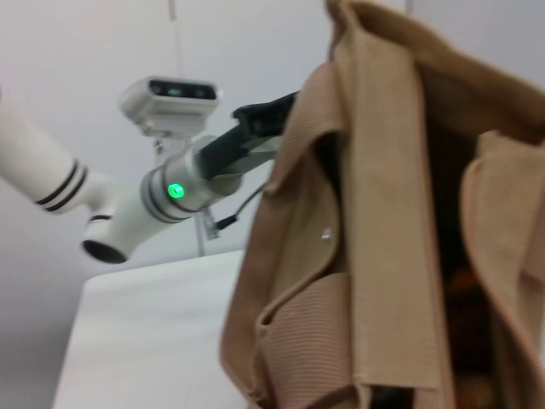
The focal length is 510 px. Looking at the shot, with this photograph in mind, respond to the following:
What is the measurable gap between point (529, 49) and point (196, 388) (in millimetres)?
598

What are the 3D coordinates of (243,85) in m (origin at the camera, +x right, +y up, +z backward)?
(-0.057, 0.196, -0.839)

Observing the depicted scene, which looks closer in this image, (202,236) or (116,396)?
(116,396)

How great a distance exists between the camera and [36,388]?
88.5cm

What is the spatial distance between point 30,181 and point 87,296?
1.118 feet

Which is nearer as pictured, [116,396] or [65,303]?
[116,396]

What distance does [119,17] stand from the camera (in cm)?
75.0

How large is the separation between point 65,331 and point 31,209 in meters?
0.223

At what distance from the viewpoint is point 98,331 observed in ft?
2.297

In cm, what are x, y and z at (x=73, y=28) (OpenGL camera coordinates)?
(-28.8, 25.1, -73.5)

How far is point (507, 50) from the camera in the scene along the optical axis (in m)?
0.721

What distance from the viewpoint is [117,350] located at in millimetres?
651

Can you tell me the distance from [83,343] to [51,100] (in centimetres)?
34.8

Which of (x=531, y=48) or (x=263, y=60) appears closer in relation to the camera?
(x=531, y=48)

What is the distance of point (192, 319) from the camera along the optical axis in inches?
27.59

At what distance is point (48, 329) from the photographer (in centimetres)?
86.2

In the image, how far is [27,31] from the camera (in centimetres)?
71.6
